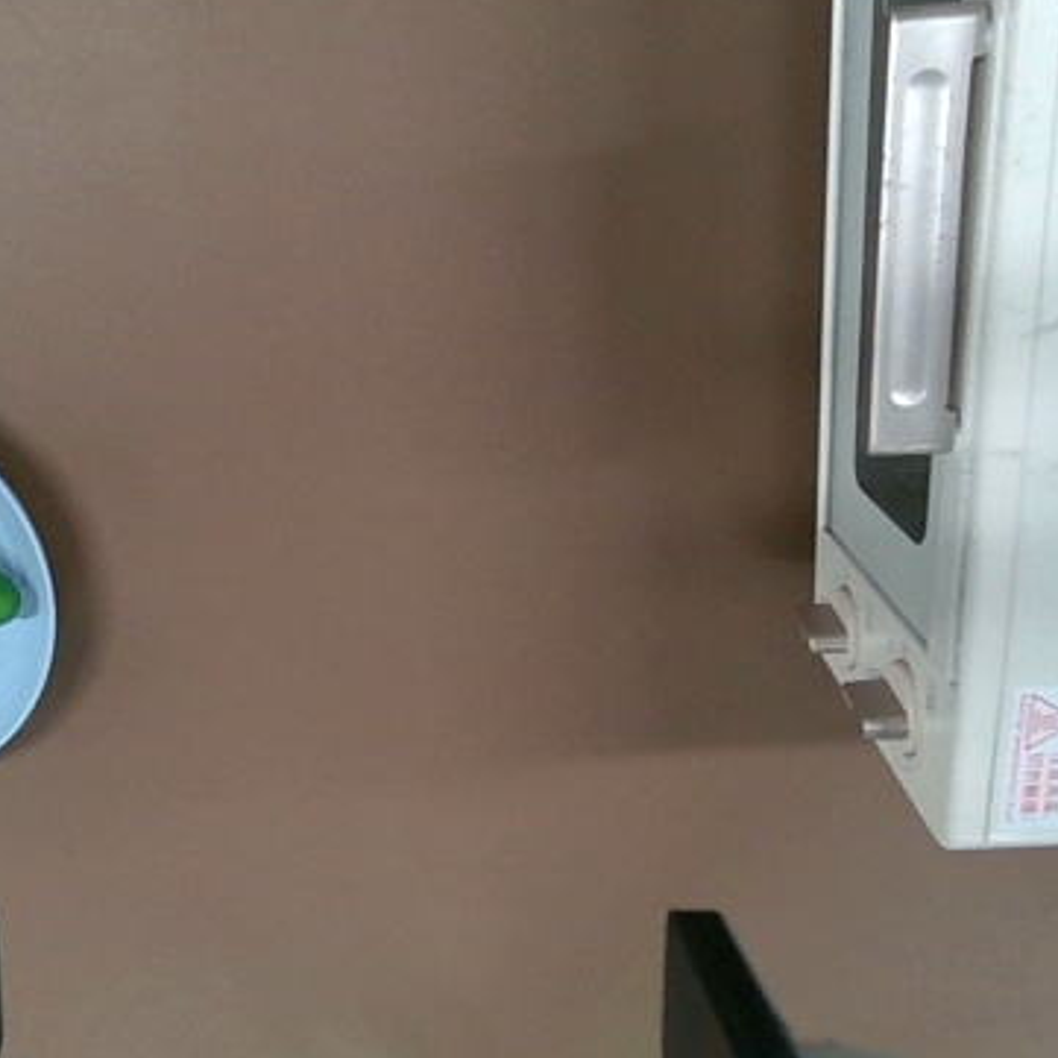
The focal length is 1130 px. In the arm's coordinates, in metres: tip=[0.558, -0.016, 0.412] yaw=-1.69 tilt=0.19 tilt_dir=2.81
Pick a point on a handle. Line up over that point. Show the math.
Handle: at (933, 39)
Where the gripper would land: (437, 367)
Offset right in the image ~ 0.149 m
Offset up in the image ~ 0.127 m
Image right, in the arm's axes = (cos(yaw), sin(yaw)) = (cos(-1.69), sin(-1.69)) = (-0.119, -0.993)
Image up, in the arm's axes = (-sin(yaw), cos(yaw)) = (0.993, -0.119)
Move = offset right * image right + offset up * image up = 0.149 * (-0.119, -0.993) + 0.127 * (0.993, -0.119) = (0.108, -0.163) m
Goal = tip + move = (0.558, -0.016) + (0.108, -0.163) = (0.666, -0.179) m
Distance to move = sqrt(0.108**2 + (-0.163)**2) = 0.196 m
Lined up already (within 0.02 m)? 0.196 >= 0.02, so no
